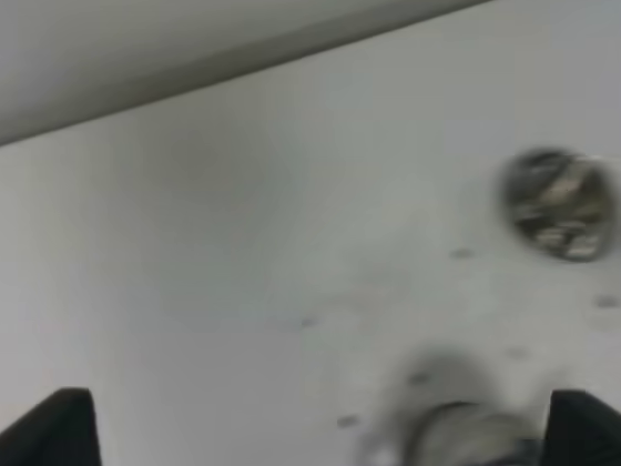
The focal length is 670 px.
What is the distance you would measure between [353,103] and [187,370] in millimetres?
251

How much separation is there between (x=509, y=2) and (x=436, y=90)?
0.116 meters

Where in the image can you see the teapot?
(467, 456)

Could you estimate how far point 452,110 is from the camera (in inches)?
22.37

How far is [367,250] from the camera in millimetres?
521

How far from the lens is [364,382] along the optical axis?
49.0cm

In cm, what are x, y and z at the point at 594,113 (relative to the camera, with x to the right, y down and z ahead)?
(24.2, -10.1, 58.1)

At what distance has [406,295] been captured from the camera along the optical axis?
0.513m

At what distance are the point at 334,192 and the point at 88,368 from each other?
0.225 metres

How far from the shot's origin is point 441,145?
55.7 centimetres

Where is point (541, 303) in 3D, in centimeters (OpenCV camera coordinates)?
(17.8, 5.4, 52.2)

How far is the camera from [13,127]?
0.567m

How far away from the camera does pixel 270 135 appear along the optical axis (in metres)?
0.541

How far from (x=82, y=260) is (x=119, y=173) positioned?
0.072m

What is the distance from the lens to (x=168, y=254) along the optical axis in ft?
1.654
